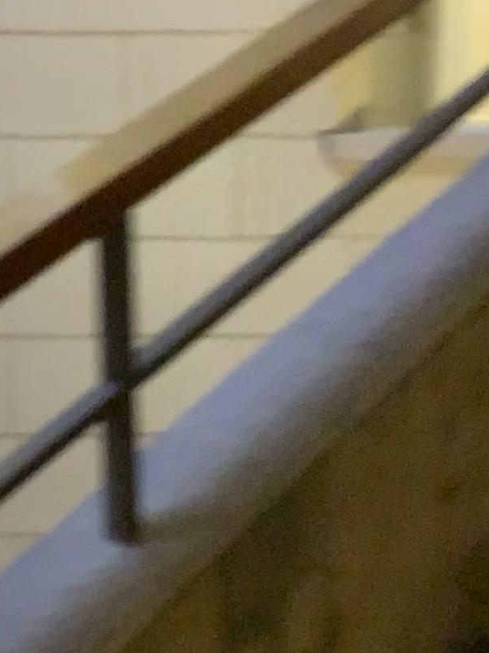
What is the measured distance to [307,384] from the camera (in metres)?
1.75

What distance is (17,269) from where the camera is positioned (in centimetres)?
134

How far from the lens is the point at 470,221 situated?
6.59 feet

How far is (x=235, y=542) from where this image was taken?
153 cm

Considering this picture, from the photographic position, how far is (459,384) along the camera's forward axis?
70.3 inches

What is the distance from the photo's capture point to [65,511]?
1664mm

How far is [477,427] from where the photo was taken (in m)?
1.82

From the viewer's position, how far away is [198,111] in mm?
1472

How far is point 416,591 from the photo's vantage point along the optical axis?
1764mm
